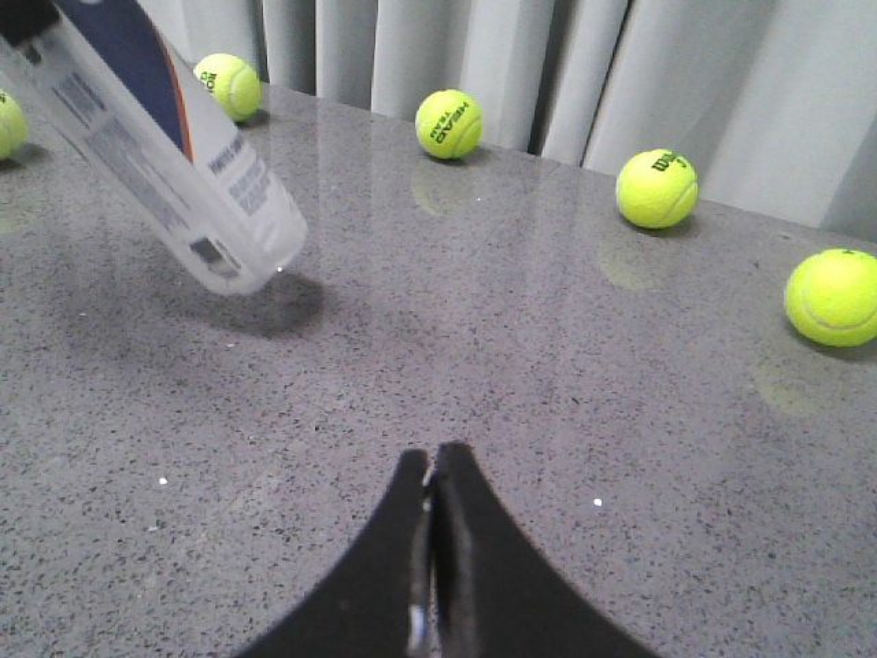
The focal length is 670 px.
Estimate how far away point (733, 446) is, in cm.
38.6
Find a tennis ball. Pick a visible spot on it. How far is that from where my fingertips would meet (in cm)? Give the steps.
Where the fingertips would meet: pixel (451, 498), depth ≈ 11.7 cm
Tennis ball: pixel (655, 185), depth ≈ 56.5 cm
Ahead = object depth − fingertip depth = 56.5 − 11.7 = 44.8 cm
Right of the fingertips ≈ 18.2 cm
Down from the fingertips ≈ -13.8 cm
Distance = √(ahead² + right² + down²) = √(44.8² + 18.2² + (-13.8)²) = 50.3 cm
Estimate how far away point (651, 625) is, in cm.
29.0
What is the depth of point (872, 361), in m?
0.471
